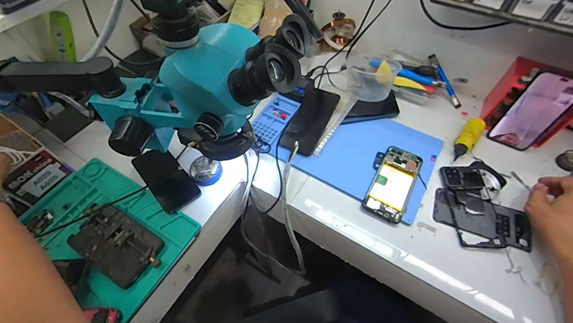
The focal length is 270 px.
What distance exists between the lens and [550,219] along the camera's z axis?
0.419 meters

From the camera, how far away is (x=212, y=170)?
553 millimetres

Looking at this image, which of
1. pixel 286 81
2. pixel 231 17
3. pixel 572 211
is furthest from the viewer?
pixel 231 17

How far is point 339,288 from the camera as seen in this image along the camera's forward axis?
113.3 centimetres

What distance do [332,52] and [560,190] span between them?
1.749 feet

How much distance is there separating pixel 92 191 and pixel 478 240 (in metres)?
0.711

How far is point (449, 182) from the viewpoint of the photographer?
20.68 inches

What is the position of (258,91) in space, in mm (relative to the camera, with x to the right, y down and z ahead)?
(-30, -77, 299)

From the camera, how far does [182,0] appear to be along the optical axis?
0.915ft

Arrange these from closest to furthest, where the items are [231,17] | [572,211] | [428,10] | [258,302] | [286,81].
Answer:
[286,81], [572,211], [428,10], [231,17], [258,302]

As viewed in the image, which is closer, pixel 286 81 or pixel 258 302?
pixel 286 81

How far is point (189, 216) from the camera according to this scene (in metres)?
0.501

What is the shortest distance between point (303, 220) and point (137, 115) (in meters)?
0.335

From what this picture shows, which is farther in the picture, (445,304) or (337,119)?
(337,119)

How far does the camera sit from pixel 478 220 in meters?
0.491

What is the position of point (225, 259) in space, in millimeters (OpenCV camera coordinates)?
(-262, 418, 1168)

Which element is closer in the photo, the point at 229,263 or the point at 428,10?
the point at 428,10

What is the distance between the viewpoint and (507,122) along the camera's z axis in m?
0.560

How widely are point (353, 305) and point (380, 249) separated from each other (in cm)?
44.7

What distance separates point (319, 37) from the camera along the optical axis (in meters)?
0.549

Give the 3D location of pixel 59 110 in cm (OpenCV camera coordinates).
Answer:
(-47.8, -10.7, 57.4)

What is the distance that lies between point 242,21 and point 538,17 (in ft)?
1.966

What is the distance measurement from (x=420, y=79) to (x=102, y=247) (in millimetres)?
731
